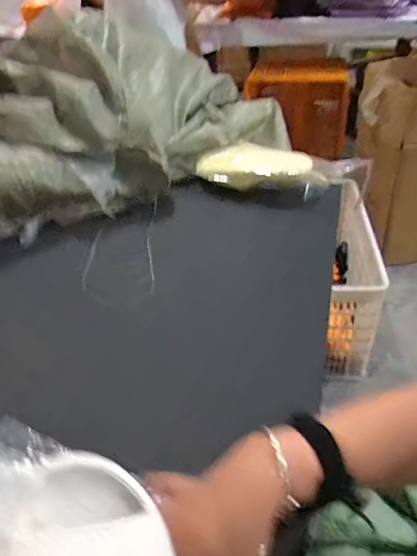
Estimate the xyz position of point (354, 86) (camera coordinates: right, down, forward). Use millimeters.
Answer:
(638, -839, 1942)

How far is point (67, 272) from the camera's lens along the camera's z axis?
895 mm

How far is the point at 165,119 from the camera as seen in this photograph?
1107 mm

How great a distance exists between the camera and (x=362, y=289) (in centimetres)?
121.9

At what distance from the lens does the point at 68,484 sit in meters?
0.333

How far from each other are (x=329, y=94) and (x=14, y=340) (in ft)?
5.859

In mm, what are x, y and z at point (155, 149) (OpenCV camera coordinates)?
(-105, -255, 890)

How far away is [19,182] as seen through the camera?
78.7cm

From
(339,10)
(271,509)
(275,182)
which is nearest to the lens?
(271,509)

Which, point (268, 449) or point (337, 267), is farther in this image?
point (337, 267)

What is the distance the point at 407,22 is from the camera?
6.723 ft

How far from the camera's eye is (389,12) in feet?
5.994

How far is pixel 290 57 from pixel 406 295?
139.9cm

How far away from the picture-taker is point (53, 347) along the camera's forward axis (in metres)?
0.948

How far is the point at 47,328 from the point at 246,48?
6.173 feet

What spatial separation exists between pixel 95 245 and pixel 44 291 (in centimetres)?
14.8

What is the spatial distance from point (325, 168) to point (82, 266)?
0.516 m

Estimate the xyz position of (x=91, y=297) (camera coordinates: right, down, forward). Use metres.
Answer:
(-0.243, 0.041, 0.928)

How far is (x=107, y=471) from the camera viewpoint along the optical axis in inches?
13.33

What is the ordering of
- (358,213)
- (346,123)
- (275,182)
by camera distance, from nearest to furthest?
(275,182), (358,213), (346,123)

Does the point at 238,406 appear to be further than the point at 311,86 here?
No

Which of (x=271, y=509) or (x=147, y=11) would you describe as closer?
(x=271, y=509)

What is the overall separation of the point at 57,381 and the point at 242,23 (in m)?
1.748
